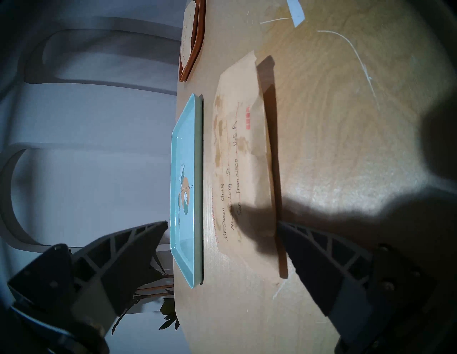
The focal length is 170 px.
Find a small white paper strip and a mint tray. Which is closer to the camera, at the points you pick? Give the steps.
Small white paper strip: at (295, 12), depth: about 10.9 cm
Mint tray: at (187, 138), depth: about 37.1 cm
Depths: 10.9 < 37.1
Closer to the camera: small white paper strip
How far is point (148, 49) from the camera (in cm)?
158.2
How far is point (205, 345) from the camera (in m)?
0.252
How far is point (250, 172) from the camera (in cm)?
12.5
